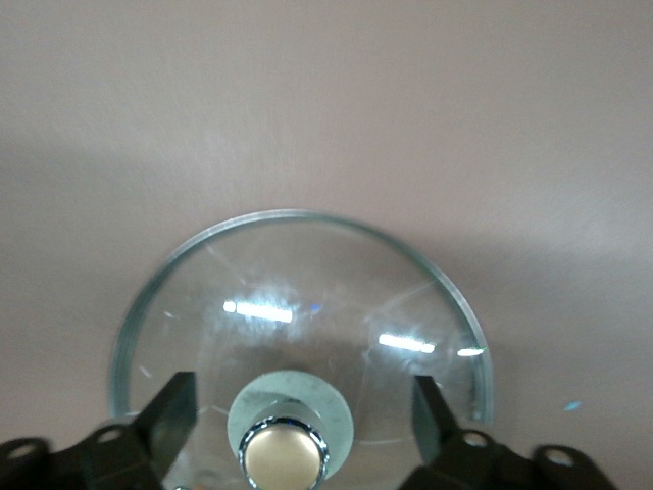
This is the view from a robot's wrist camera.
(1) What is the remaining forward travel for the fingers to reach the lid at pixel (307,305)?
A: 8.2 cm
B: 4.5 cm
C: 26.4 cm
D: 14.7 cm
Solution: A
